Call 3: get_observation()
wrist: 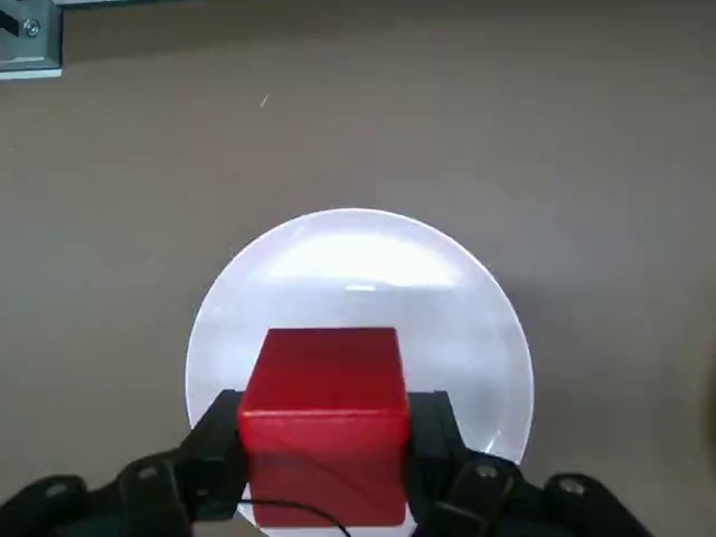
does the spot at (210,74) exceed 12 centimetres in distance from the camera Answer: yes
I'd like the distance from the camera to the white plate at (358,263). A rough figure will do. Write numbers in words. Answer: twenty-four centimetres
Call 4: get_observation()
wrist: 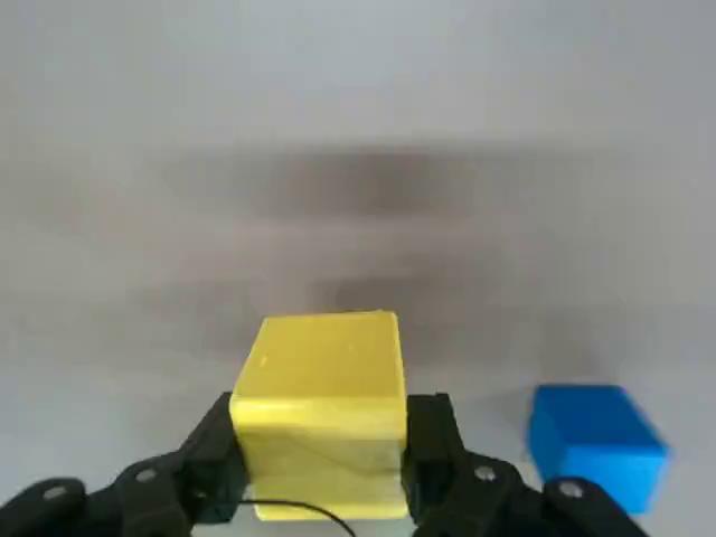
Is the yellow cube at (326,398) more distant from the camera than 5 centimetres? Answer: yes
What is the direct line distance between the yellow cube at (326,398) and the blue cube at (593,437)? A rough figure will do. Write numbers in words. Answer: seventeen centimetres
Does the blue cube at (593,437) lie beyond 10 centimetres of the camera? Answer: yes
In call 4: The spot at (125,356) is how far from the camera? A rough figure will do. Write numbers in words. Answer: twenty-five centimetres
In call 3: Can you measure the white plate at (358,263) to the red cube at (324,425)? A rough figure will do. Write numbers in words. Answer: thirteen centimetres
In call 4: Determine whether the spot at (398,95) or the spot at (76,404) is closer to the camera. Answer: the spot at (398,95)
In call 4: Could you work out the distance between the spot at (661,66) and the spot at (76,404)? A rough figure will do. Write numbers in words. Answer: thirty-six centimetres
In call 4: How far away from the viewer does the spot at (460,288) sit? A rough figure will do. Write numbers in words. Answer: twenty-three centimetres
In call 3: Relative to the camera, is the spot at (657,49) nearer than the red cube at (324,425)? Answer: no
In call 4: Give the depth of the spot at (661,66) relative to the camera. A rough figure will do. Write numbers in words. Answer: eighteen centimetres
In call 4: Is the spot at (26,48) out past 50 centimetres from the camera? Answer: no
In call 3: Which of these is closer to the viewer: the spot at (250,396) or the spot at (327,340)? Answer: the spot at (250,396)
